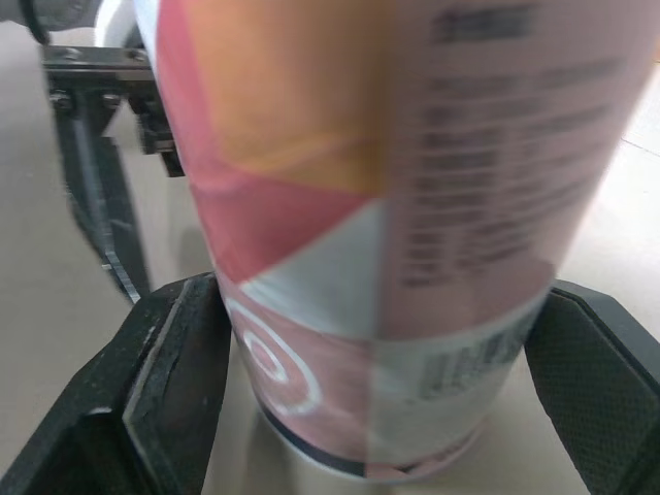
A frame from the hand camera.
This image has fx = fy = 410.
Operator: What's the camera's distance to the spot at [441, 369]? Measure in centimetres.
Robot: 6.0 cm or so.
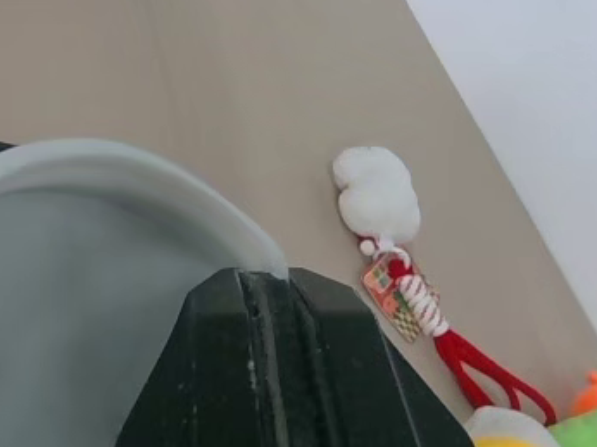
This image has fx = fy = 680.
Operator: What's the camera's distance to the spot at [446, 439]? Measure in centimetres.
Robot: 6.6 cm or so.
